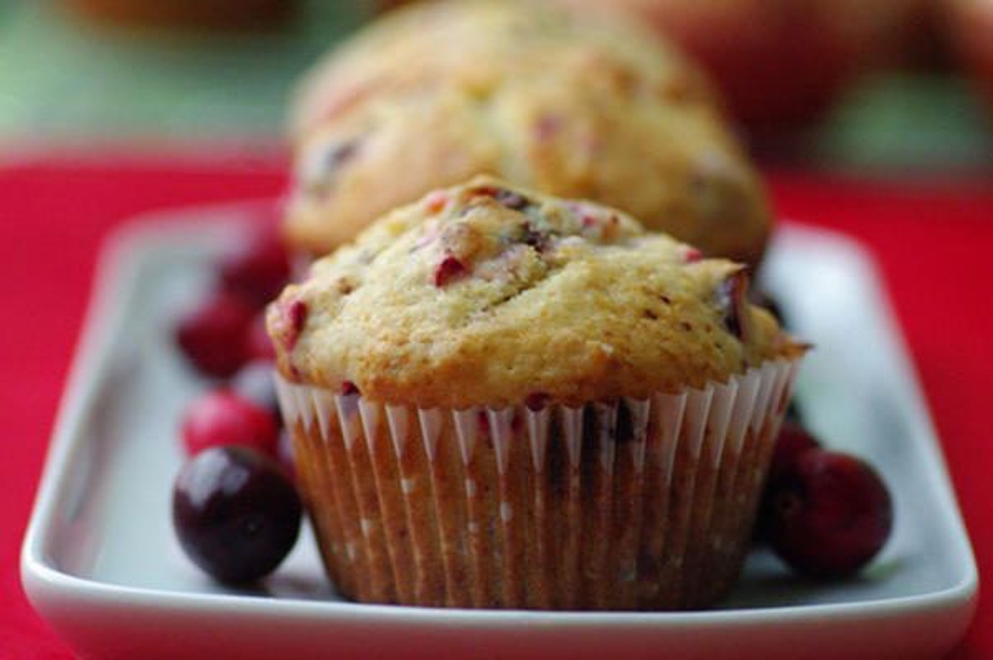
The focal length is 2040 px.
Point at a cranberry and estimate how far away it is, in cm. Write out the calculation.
Location: (235, 513)
Endpoints: (207, 451), (264, 575)
Size in pixels = √((264 - 207)² + (575 - 451)²) = 136 px
Real size ≈ 1.8 cm
Depth = focal length · real size / size in pixels = 2040 · 1.8 / 136 = 27.0 cm
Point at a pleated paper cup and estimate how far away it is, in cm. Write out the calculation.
Location: (540, 497)
Endpoints: (307, 502), (762, 487)
Size in pixels = √((762 - 307)² + (502 - 487)²) = 455 px
Real size ≈ 5.9 cm
Depth = focal length · real size / size in pixels = 2040 · 5.9 / 455 = 26.5 cm
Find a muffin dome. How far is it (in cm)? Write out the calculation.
Location: (517, 306)
Endpoints: (274, 306), (774, 320)
Size in pixels = √((774 - 274)² + (320 - 306)²) = 500 px
Real size ≈ 6.4 cm
Depth = focal length · real size / size in pixels = 2040 · 6.4 / 500 = 26.1 cm
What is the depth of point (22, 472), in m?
0.325
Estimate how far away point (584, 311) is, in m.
0.259
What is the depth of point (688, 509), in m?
0.266
